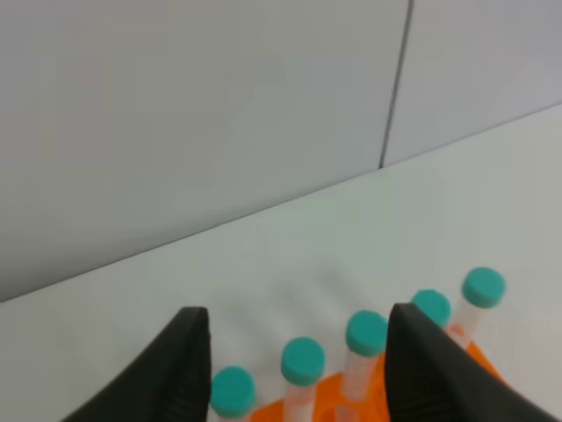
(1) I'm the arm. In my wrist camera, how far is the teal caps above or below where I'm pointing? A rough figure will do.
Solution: Down: 79 mm.
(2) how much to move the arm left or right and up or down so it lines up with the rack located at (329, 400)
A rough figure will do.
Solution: Right: 22 mm, down: 138 mm.
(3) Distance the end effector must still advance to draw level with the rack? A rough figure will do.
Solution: About 133 mm.
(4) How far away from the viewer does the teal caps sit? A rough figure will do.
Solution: About 242 mm.
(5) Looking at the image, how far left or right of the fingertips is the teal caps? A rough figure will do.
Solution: Right: 5 mm.
